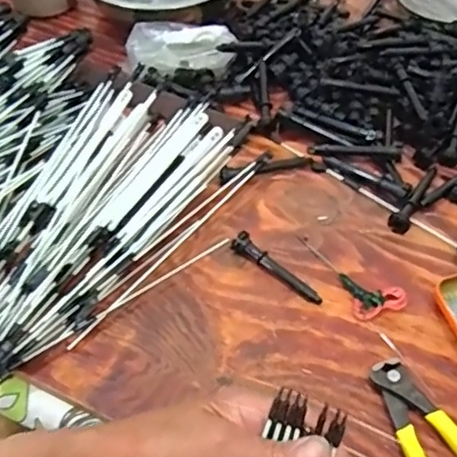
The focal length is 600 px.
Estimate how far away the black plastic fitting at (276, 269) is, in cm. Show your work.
Opposite edges: (235, 237), (315, 304)
Actual span ≈ 9.1 cm
Span in the image = √((315 − 235)² + (304 − 237)²) = 104 px
Depth = focal length × actual span ÷ span in the image = 600 × 9.1 ÷ 104 = 52.5 cm
